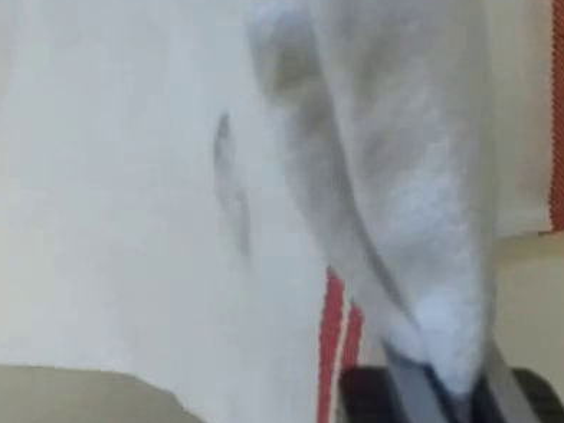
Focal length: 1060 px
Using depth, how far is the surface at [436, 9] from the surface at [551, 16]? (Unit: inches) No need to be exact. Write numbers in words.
nine inches
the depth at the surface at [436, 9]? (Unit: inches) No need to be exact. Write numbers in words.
six inches
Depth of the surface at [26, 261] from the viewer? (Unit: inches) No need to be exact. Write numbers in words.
sixteen inches
